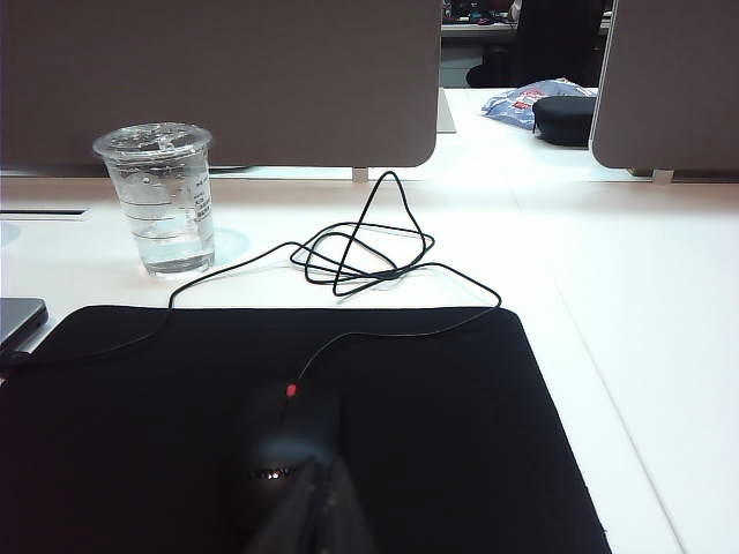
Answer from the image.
- the surface at (112, 247) depth: 546 mm
- the mouse mat near (439, 439) depth: 306 mm
- nearer item, the surface at (323, 362) vs the surface at (408, 426): the surface at (408, 426)
- camera-to-surface at (134, 76) distance: 663 mm
- 3D dist the mouse mat near (439, 439) to the surface at (226, 211): 427 mm
- the surface at (226, 211) observed depth: 632 mm
- the surface at (381, 51) depth: 631 mm
- viewer distance to the surface at (56, 73): 666 mm
